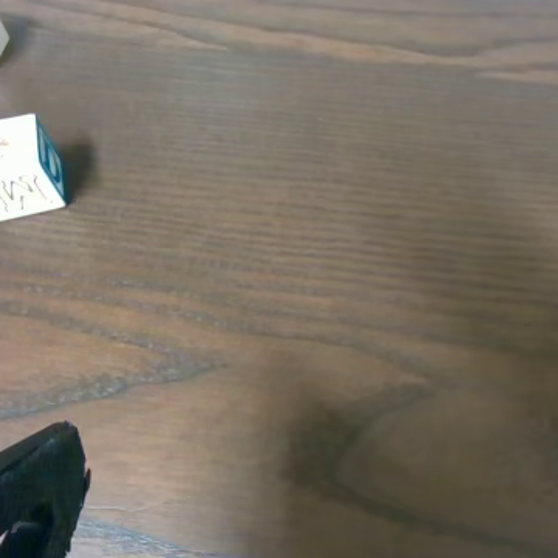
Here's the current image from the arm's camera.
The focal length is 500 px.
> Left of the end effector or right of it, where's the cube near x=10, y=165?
left
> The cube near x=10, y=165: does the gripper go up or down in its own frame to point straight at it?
up
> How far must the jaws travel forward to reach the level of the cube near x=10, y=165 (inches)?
4.9in
